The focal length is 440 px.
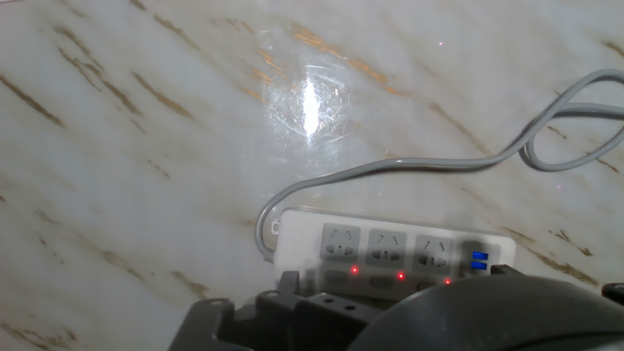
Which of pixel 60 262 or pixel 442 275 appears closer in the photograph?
pixel 442 275

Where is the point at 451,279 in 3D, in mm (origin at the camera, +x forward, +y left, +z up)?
(398, -120, -92)

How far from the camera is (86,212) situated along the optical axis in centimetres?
43.0

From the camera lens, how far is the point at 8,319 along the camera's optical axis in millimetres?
432

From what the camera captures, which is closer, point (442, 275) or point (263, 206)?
point (442, 275)

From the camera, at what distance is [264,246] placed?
16.84 inches

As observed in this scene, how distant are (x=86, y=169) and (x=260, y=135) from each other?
17.2cm

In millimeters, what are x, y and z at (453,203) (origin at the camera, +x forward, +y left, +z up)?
(428, -132, -25)

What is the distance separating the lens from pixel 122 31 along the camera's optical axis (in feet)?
1.400

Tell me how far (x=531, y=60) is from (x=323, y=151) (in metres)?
0.218

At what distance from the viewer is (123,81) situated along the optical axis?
0.427m

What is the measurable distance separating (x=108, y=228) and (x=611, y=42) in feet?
1.700

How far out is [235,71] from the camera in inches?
16.82

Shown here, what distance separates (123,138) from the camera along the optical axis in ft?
1.405

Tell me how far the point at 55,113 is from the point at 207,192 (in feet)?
0.541

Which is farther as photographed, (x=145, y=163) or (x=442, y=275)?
(x=145, y=163)

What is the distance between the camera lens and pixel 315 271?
399mm

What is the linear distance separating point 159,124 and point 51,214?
137mm

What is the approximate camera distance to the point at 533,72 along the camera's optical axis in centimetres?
42.6

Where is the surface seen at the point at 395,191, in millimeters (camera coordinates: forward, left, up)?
(428, -75, -14)

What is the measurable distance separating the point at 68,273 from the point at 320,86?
0.305m
